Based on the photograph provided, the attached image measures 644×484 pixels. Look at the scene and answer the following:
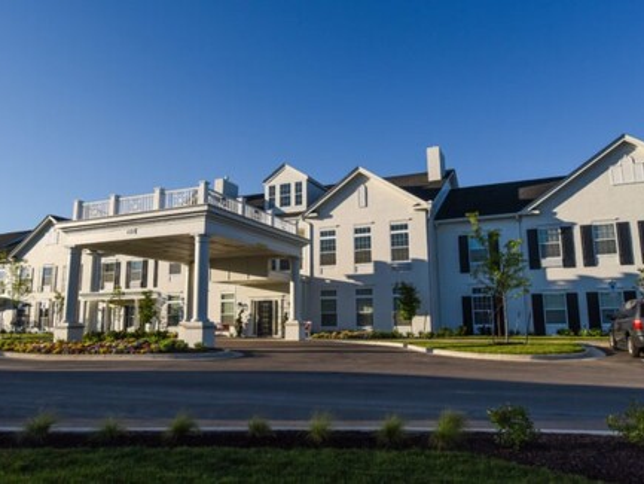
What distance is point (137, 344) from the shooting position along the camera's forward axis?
60.3 ft

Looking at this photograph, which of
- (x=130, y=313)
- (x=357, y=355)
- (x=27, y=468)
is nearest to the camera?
(x=27, y=468)

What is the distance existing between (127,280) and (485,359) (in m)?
27.6

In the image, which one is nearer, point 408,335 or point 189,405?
point 189,405

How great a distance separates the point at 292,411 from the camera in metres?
7.89

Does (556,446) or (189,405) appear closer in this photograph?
(556,446)

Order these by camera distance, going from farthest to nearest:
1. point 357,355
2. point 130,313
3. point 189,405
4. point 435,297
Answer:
point 130,313 > point 435,297 > point 357,355 > point 189,405

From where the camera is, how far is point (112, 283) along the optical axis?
3721 cm

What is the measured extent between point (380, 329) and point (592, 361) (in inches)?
569

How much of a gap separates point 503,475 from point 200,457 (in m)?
2.76

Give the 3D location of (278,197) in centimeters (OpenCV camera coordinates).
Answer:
(-282, -292, 3422)

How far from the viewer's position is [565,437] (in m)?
5.85

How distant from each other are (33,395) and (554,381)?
10.4 meters

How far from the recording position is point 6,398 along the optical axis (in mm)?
9487

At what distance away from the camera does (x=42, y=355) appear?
18506 mm

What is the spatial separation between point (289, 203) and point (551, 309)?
16.7 meters

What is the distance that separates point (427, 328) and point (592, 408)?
1956cm

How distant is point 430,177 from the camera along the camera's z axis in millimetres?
33182

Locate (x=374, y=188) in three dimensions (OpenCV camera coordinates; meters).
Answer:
(3.02, -3.10, 30.25)

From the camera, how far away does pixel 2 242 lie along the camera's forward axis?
49460mm

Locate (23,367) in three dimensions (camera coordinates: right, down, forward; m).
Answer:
(-8.84, 3.69, 15.53)

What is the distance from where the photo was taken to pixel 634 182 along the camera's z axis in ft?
84.3

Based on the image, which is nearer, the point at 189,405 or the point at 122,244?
the point at 189,405
